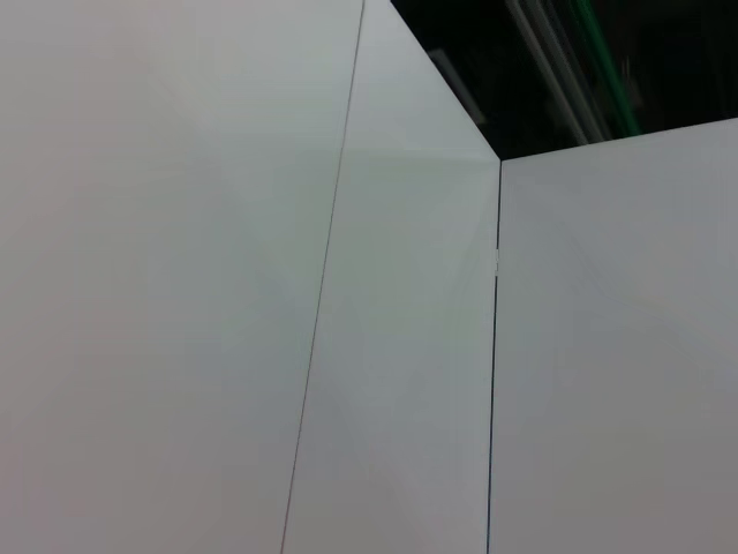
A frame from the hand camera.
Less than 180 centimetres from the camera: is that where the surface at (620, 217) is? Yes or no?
Yes.
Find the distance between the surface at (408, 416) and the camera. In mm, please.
About 744 millimetres.
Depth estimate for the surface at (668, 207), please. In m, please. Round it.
About 0.97 metres.
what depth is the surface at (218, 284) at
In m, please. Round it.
About 0.51 metres.
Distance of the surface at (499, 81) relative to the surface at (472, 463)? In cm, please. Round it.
About 233 centimetres.
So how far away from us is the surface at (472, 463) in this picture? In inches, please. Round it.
About 35 inches.
